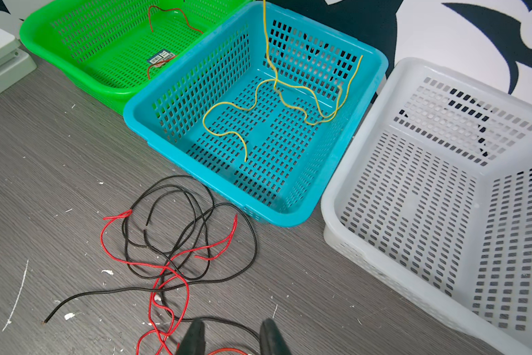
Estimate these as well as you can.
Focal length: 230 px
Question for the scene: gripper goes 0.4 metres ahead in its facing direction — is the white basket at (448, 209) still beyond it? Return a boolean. false
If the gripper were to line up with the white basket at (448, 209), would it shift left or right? right
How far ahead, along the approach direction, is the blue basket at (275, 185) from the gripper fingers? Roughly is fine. ~28 centimetres
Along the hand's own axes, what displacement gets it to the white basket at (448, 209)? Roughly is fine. 33 centimetres right; 9 centimetres down; 26 centimetres forward
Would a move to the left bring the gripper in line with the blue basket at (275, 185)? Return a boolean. false
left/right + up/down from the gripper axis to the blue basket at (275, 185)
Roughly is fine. 6 centimetres right; 6 centimetres down
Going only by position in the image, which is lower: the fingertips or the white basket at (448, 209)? the fingertips
